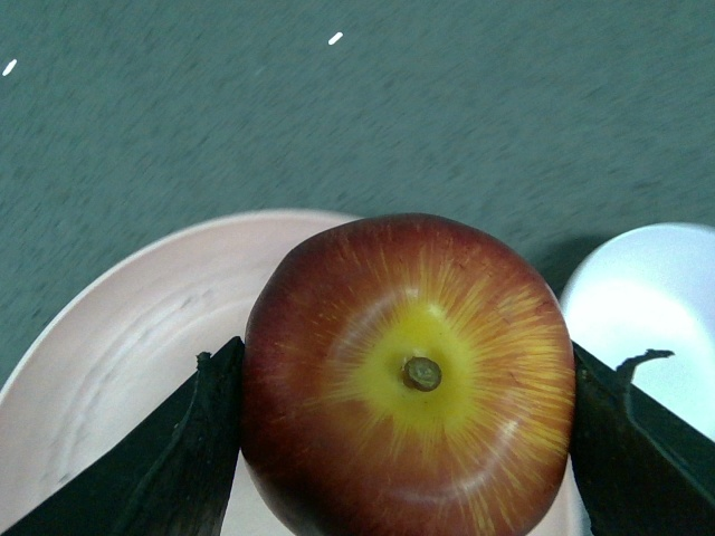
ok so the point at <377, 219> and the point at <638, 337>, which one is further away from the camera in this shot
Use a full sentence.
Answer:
Comparing how far the point at <377, 219> and the point at <638, 337> are from the camera, the farther is the point at <638, 337>.
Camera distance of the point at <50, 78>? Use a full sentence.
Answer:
The z-distance from the camera to the point at <50, 78> is 23.6cm.
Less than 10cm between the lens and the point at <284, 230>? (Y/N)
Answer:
N
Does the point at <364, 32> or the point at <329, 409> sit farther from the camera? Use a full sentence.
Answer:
Given the point at <364, 32> and the point at <329, 409>, the farther one from the lens is the point at <364, 32>.
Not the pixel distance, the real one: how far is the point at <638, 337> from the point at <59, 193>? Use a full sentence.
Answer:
The Euclidean distance from the point at <638, 337> to the point at <59, 193> measures 28.8cm.
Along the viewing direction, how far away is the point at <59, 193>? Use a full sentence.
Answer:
Judging by eye, the point at <59, 193> is 21.6cm from the camera.
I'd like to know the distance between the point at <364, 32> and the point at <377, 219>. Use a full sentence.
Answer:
The direct distance between the point at <364, 32> and the point at <377, 219> works out to 20.8cm.
